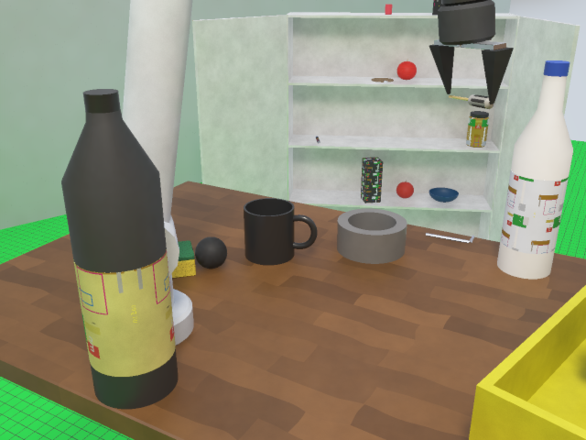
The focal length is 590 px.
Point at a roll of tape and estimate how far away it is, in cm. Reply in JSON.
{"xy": [371, 241], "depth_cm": 88.2}
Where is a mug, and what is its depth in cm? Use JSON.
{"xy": [273, 231], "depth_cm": 87.1}
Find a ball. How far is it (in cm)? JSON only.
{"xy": [211, 252], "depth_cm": 85.4}
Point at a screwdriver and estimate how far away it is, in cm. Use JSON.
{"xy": [476, 101], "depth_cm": 69.5}
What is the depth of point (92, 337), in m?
0.573
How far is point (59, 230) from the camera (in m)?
3.001
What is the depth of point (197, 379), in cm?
64.0
